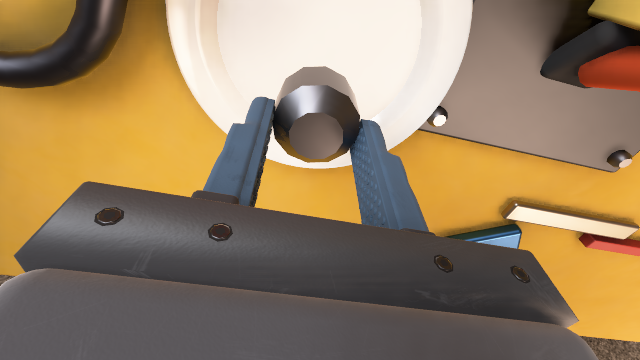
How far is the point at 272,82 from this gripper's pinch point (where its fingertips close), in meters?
0.10

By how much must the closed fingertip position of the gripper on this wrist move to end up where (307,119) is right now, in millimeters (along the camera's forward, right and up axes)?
(-20, -3, -1)

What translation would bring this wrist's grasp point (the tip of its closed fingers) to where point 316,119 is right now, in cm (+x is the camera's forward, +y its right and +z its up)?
(-2.0, 0.1, -0.1)

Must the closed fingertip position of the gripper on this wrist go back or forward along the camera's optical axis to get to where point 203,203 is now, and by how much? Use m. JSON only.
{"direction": "back", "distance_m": 0.087}

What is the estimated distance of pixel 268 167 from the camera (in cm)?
28.5

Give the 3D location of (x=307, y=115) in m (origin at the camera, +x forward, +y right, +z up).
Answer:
(0.129, -0.006, 0.029)

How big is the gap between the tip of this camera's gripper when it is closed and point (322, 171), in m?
0.14

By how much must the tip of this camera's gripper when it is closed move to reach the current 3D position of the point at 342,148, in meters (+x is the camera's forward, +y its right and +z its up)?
(-0.007, 0.014, -0.012)

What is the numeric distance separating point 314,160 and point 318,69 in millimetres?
46

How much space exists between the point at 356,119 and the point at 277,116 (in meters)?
0.04

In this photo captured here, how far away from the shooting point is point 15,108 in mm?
242

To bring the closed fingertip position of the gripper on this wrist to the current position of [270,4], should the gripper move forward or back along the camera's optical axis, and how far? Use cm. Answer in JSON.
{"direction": "forward", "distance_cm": 4.2}

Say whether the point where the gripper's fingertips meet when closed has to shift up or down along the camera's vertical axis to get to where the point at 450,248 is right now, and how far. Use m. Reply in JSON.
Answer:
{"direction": "down", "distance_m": 0.045}

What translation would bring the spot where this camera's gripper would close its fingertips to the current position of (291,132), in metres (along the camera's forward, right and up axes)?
(-0.016, -0.011, -0.006)

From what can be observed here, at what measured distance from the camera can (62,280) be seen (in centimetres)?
4.5

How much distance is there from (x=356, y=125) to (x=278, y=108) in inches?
1.50

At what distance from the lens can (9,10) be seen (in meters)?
0.20

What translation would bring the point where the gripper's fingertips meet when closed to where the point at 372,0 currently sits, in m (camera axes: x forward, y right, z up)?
(0.040, 0.037, 0.090)

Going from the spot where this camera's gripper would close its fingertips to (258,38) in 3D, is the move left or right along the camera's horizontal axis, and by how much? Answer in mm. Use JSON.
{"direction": "left", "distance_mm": 41}

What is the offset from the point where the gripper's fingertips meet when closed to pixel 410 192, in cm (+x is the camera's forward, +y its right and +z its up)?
(-4.3, 3.6, -3.3)
